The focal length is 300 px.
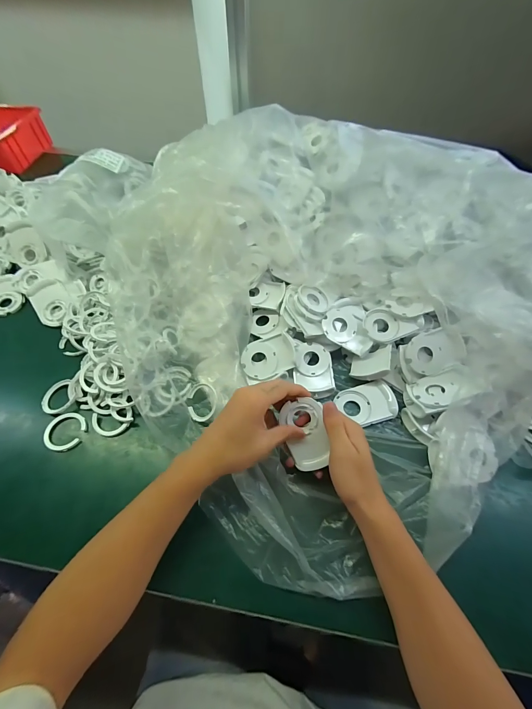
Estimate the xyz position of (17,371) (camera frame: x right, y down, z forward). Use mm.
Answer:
(-378, 26, 469)

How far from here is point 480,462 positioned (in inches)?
14.22

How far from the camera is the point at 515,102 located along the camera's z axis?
4.698ft

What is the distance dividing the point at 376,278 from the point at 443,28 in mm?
1910

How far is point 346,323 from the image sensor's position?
46.2cm

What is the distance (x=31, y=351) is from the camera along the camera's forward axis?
48.4 centimetres

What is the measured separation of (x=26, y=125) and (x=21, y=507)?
996 millimetres

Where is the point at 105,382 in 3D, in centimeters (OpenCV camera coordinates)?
(-22.0, 3.8, 42.2)

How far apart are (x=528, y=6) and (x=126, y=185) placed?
73.00 inches

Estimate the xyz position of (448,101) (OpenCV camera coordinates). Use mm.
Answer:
(1002, -1383, 1666)

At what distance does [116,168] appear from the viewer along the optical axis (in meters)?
0.590

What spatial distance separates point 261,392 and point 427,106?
224.8 cm

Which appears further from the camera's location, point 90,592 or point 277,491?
point 277,491

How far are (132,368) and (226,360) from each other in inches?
5.15

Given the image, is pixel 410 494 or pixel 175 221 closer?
pixel 410 494

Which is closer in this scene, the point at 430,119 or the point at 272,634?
the point at 272,634

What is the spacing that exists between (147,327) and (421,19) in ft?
6.989

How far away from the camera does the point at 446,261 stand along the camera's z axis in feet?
1.233

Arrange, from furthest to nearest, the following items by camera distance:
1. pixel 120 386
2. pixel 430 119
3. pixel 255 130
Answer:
pixel 430 119, pixel 255 130, pixel 120 386

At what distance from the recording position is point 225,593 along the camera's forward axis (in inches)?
12.35

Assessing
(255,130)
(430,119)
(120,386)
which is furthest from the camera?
(430,119)

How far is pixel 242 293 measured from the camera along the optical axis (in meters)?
0.471

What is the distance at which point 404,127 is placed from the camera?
1.870 m
